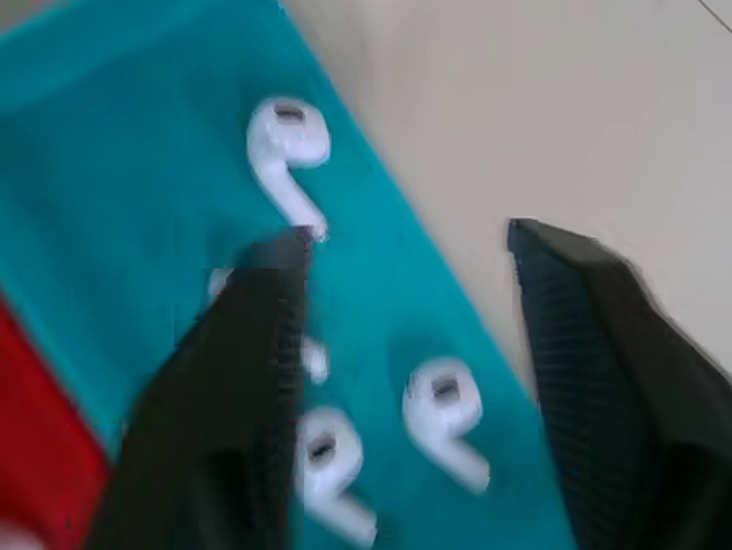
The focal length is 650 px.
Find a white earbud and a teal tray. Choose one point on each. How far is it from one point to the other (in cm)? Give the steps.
White earbud: at (441, 397), depth ≈ 16.9 cm
Teal tray: at (33, 153), depth ≈ 15.5 cm
Gap in the image plane ≈ 11.8 cm
Depth gap = 16.9 − 15.5 = 1.4 cm
Total distance = √(gap in the image plane² + depth gap²) = √(11.8² + 1.4²) = 11.9 cm
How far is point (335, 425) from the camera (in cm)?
16.2
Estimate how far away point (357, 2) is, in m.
0.182
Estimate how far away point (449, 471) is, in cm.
17.1
